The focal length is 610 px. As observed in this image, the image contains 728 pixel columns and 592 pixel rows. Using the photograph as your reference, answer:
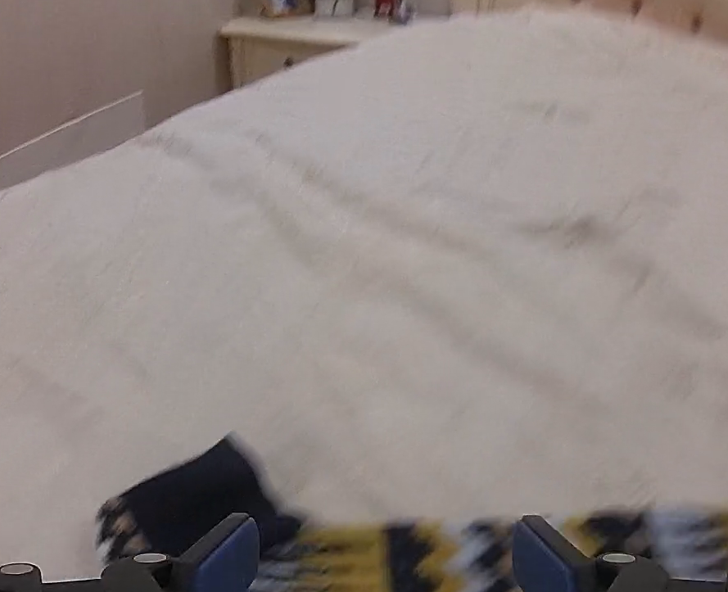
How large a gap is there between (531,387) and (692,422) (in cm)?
10.4

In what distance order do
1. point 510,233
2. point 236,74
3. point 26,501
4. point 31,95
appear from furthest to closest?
point 236,74, point 31,95, point 510,233, point 26,501

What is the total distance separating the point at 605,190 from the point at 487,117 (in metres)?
0.168

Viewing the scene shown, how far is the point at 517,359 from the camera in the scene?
35.1cm

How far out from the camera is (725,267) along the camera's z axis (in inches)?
18.12

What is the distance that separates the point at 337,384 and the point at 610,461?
0.152 meters

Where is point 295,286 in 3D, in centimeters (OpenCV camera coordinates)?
(-4.4, -0.6, 38.7)

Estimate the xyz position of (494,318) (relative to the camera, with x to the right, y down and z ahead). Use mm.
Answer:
(82, 14, 379)

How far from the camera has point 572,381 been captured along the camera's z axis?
0.341 meters

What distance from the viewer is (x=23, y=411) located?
0.302 meters

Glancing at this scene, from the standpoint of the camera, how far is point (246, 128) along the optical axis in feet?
1.912

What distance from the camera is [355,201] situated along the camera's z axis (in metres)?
0.476

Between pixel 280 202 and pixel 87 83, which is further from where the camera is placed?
pixel 87 83

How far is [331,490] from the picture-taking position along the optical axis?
0.271 metres

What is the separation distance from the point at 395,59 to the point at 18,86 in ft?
2.635

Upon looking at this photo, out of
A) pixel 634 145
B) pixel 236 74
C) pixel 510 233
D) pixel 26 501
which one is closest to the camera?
pixel 26 501

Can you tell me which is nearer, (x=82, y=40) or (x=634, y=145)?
(x=634, y=145)

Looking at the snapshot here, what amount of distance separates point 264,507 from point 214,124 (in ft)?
1.438

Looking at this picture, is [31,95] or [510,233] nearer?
[510,233]

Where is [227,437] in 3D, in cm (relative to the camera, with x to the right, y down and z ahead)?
(-6.7, 6.7, 28.6)

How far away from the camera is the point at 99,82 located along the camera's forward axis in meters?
1.228

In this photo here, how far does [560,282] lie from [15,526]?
37.3cm

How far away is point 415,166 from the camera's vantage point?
537 mm
